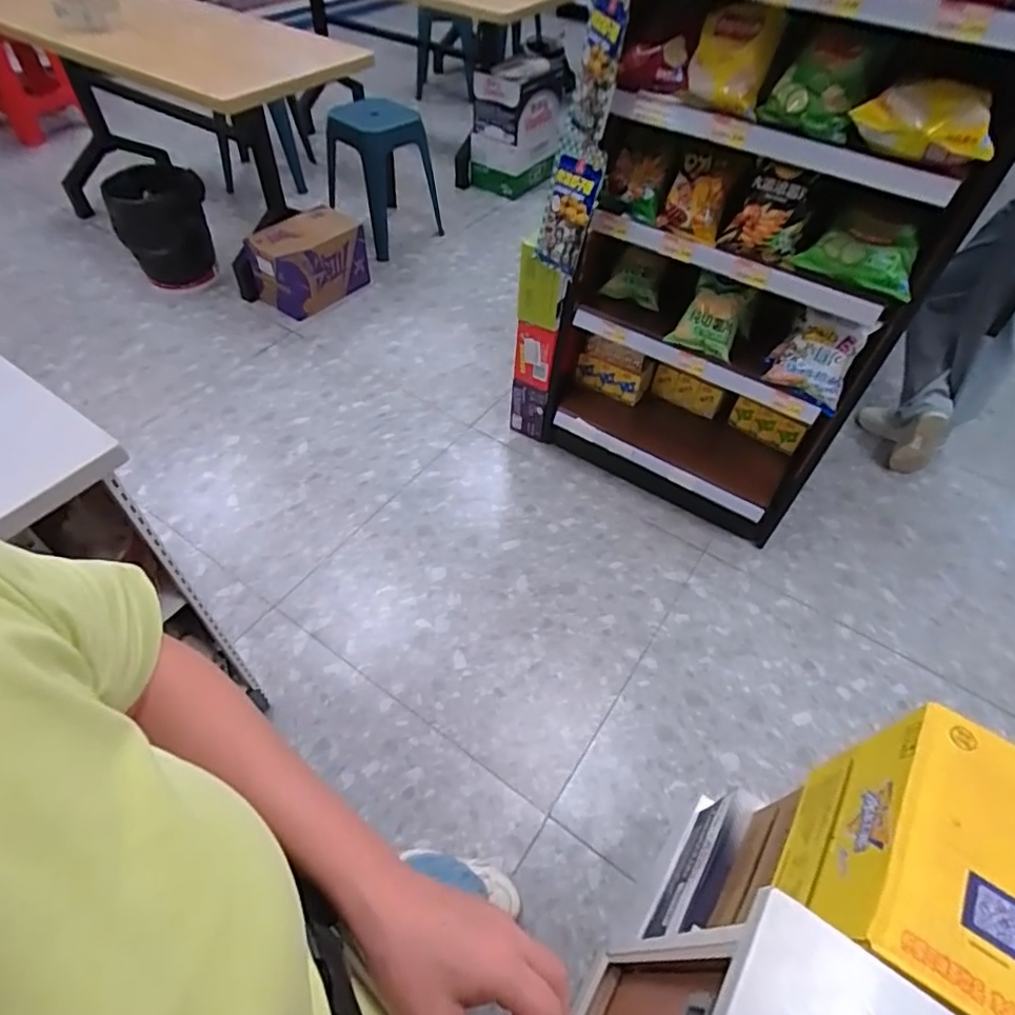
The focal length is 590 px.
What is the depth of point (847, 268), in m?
1.124
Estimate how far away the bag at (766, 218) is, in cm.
120.4
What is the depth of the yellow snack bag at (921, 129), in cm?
97.4
